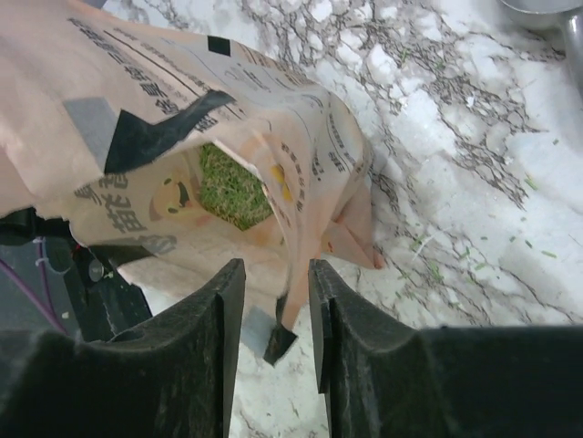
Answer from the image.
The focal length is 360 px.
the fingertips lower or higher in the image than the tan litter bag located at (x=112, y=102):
Lower.
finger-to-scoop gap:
24 cm.
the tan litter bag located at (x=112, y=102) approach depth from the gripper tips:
6 cm.
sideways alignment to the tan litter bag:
7 cm to the left.
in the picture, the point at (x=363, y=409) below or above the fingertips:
Below.
